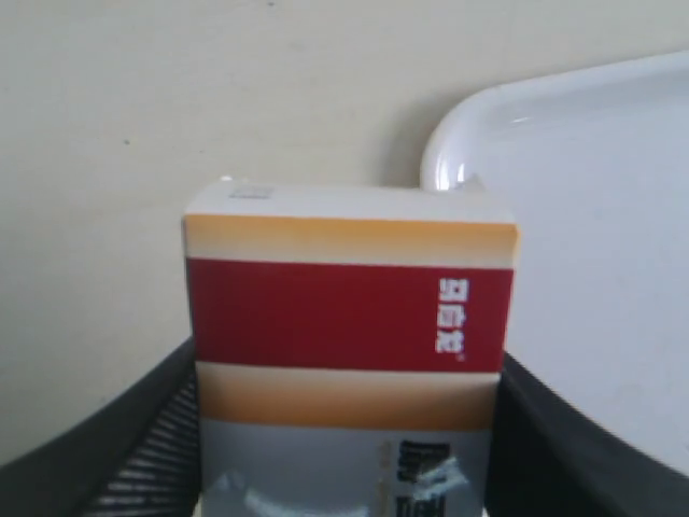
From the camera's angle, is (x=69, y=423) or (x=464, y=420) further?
(x=69, y=423)

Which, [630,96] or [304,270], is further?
[630,96]

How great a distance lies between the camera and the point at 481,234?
9.4 cm

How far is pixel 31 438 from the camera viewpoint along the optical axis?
201mm

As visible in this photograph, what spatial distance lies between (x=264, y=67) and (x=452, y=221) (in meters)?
0.124

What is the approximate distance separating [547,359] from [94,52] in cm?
20.5

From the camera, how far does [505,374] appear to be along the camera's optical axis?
9.9 cm

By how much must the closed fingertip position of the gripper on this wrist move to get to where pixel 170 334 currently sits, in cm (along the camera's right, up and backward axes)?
(-6.6, -0.6, -8.1)

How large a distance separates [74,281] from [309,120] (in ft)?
0.341

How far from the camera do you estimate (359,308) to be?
96 millimetres

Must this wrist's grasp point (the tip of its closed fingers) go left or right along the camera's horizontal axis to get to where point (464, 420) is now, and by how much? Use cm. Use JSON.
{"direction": "right", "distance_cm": 2.2}

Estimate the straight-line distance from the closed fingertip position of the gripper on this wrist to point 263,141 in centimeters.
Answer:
10.5

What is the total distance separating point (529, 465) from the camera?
8.4cm

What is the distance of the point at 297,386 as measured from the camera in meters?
0.100

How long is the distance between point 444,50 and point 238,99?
0.077 meters

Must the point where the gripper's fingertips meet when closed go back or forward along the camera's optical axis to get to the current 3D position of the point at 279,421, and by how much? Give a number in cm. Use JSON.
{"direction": "back", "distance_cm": 1.8}

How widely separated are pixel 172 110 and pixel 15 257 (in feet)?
0.254

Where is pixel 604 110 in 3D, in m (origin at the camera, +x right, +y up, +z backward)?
(0.099, 0.047, -0.202)

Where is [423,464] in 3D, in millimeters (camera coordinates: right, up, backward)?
(16, -45, -104)

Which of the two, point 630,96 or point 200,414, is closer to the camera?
point 200,414

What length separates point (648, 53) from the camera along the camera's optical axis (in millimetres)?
202

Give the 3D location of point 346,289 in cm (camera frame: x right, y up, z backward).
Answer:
(0.1, -1.0, -9.5)

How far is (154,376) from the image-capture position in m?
0.094

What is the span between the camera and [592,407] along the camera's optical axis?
0.715 ft

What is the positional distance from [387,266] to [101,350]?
0.485 ft
